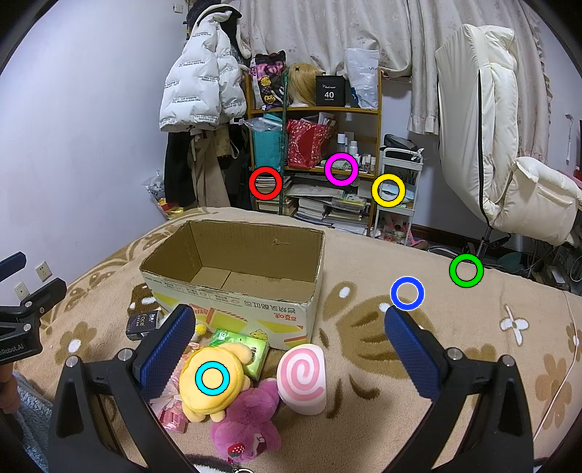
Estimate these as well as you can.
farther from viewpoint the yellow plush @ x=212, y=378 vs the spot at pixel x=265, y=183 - the spot at pixel x=265, y=183
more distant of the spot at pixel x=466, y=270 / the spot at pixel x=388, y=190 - the spot at pixel x=388, y=190
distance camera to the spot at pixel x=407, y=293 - 36.4 centimetres
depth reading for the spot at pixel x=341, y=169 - 108.3 centimetres
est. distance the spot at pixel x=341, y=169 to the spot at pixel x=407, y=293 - 85.5 centimetres
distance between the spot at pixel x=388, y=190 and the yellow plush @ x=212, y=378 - 107.0 centimetres
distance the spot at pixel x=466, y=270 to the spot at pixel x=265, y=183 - 105.9 centimetres
